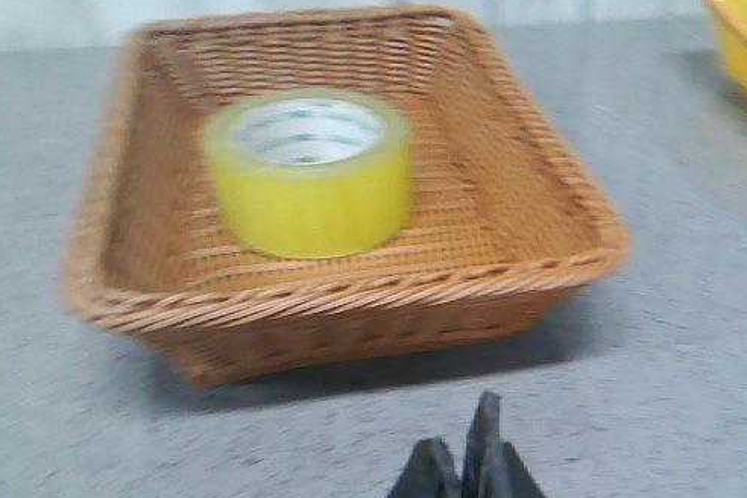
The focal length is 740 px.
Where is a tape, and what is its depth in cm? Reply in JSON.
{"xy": [299, 141], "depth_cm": 45.6}
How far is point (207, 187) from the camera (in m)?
0.469
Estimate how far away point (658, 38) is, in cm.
73.6
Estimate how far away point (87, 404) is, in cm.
33.6
